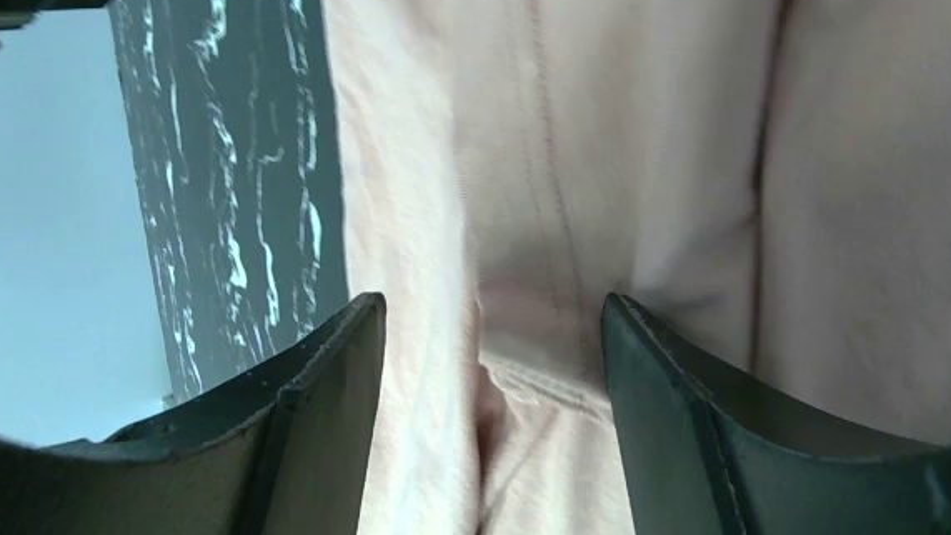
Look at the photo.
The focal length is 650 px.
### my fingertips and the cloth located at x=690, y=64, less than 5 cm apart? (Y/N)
N

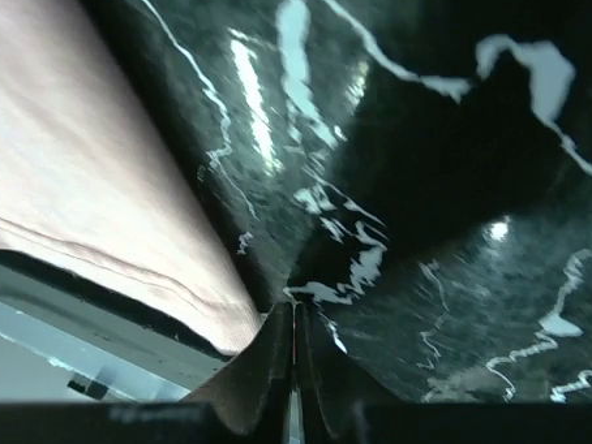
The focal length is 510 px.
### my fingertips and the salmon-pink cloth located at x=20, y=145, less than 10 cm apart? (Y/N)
Y

